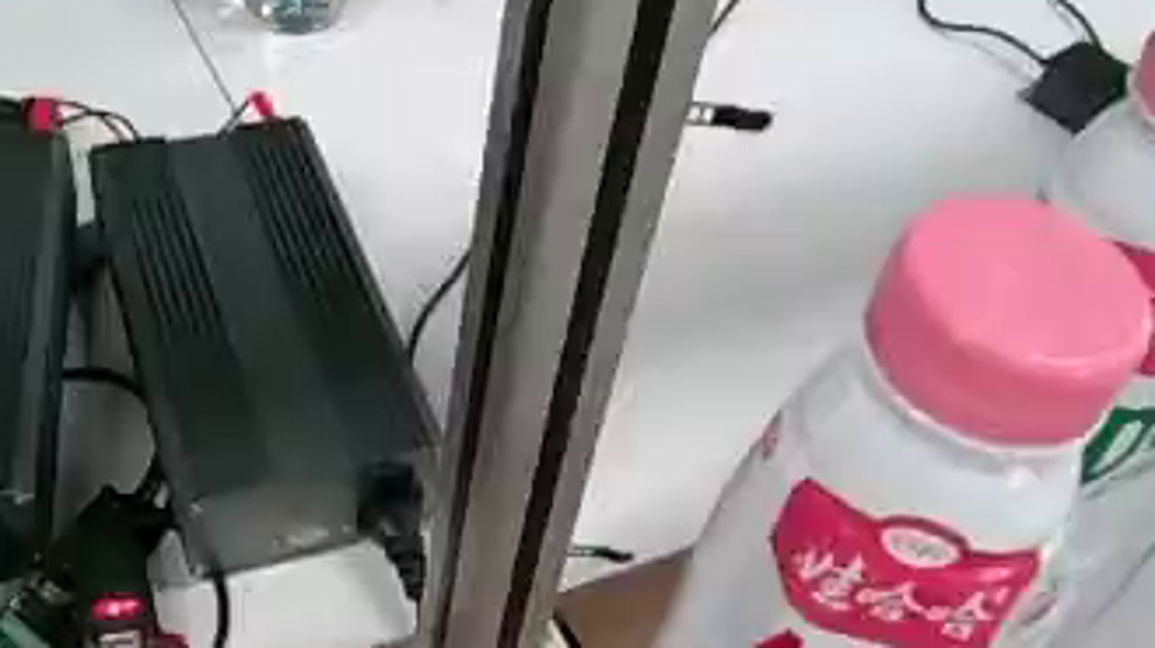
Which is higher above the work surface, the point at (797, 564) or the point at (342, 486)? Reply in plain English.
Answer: It's the point at (797, 564).
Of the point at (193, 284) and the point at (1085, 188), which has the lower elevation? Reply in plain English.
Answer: It's the point at (193, 284).
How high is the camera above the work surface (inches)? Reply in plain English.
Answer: The camera is at 20.5 inches.
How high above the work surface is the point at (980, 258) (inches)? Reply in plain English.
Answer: It's 15.2 inches up.
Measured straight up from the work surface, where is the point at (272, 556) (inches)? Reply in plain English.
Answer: Its height is 0.0 inches.
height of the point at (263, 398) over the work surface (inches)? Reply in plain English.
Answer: It's 2.0 inches up.
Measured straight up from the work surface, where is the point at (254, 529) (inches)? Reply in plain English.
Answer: Its height is 0.9 inches.
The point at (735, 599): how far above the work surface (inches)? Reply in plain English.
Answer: Its height is 12.1 inches.
